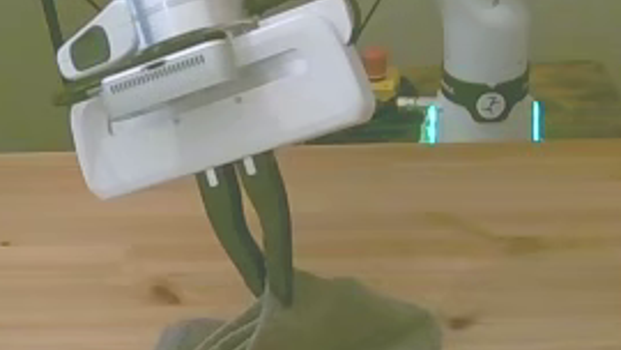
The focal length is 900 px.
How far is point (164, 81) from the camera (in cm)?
57.8
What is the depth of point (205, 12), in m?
0.547
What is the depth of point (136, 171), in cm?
59.2
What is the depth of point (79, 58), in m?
0.575
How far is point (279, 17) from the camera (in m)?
0.554
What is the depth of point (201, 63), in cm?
55.8
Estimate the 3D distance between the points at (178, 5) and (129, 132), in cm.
9.5
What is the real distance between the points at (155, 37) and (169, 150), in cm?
7.5
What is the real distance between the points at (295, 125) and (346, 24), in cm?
7.0
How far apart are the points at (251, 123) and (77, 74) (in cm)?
11.8
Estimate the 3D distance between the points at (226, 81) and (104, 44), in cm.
8.0
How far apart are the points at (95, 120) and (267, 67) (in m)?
0.125
